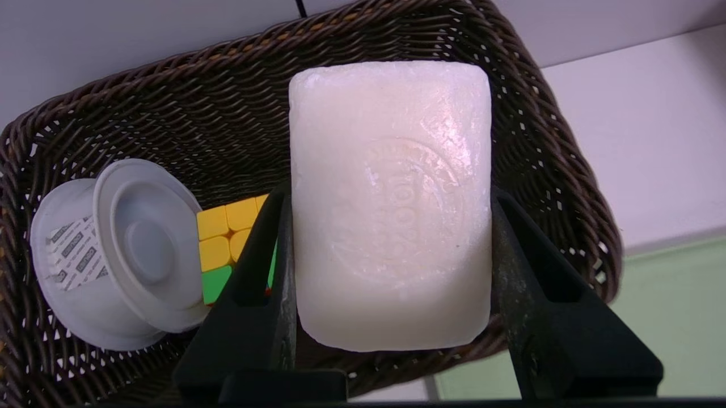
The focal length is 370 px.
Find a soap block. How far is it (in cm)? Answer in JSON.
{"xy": [391, 209], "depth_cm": 10.8}
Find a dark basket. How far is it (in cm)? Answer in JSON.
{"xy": [544, 141], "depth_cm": 18.0}
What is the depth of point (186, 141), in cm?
25.7
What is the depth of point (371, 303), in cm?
11.0
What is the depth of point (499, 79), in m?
0.204
